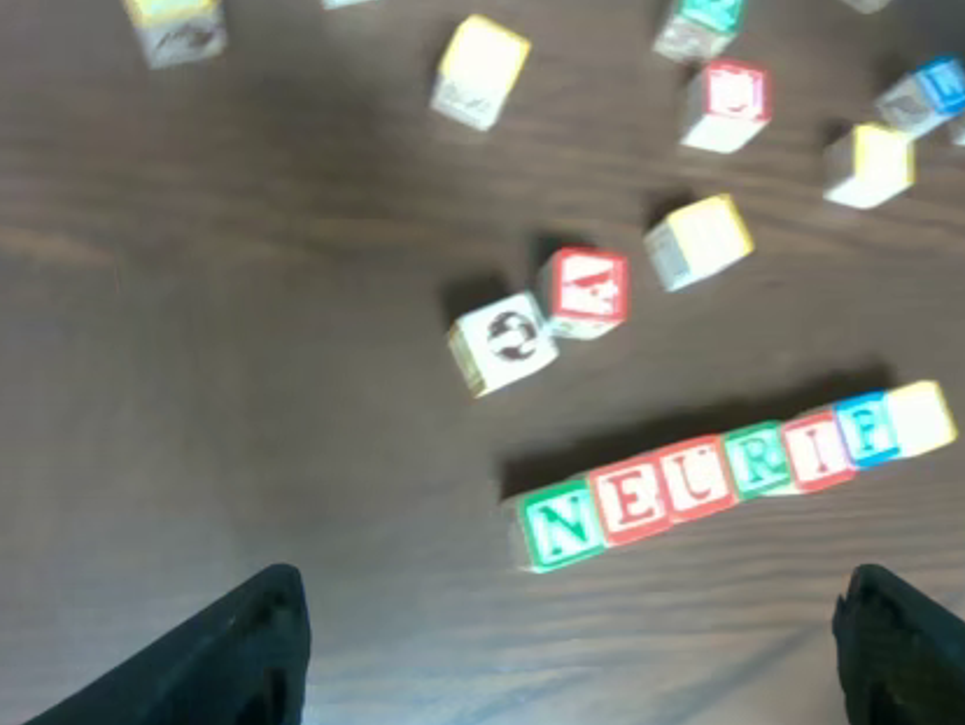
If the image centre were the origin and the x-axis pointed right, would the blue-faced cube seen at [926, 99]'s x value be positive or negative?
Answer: Positive
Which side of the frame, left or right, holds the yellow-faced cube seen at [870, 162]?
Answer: Right
